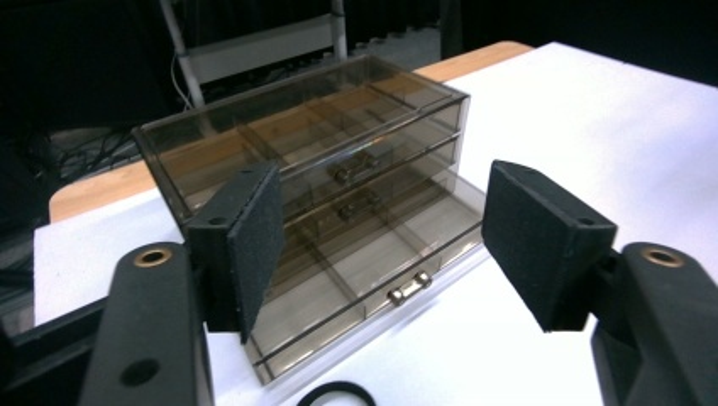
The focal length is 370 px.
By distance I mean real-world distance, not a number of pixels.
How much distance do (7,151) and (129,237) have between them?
1.267m

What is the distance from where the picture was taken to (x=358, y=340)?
0.255 metres

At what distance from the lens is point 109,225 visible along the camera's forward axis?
35.4cm

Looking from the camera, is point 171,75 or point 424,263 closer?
point 424,263

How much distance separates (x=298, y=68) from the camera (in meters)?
2.318

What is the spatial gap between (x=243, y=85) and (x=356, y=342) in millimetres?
2181

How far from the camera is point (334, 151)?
24.4 cm

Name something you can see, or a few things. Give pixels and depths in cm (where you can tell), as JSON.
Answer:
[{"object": "box", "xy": [324, 203], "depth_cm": 25.9}, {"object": "ring", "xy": [336, 395]}]

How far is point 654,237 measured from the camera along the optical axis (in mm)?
311

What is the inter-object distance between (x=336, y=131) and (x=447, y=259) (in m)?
0.144

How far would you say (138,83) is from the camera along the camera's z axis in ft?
5.281

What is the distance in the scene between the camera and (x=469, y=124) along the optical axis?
1.548ft

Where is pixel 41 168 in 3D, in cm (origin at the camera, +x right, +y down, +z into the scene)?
(-126.9, -14.0, 145.6)

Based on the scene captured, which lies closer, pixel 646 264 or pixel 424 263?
pixel 646 264

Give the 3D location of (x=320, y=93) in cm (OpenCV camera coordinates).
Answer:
(-3.8, -10.8, 36.1)

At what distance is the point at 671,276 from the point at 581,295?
17 mm

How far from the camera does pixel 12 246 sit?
1.253 m

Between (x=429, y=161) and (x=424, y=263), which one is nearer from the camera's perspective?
(x=424, y=263)
